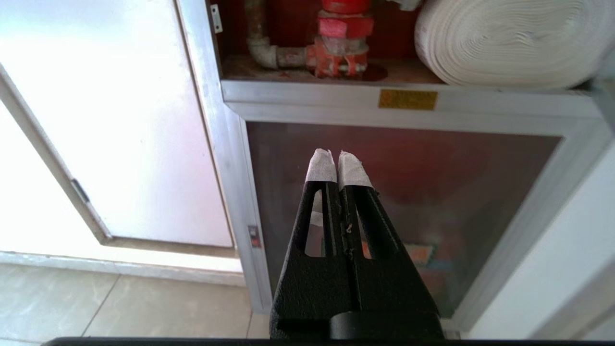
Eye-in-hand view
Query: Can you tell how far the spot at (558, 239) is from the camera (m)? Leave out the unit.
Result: 0.613
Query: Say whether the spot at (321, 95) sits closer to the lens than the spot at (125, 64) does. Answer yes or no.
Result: Yes.
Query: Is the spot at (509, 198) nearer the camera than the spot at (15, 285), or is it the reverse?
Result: spot at (509, 198)
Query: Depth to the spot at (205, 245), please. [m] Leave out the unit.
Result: 1.208
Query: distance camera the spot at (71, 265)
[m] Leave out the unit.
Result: 1.323
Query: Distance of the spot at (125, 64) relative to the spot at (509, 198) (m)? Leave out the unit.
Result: 0.909
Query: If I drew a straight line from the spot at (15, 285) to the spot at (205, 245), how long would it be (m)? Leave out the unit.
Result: 0.843
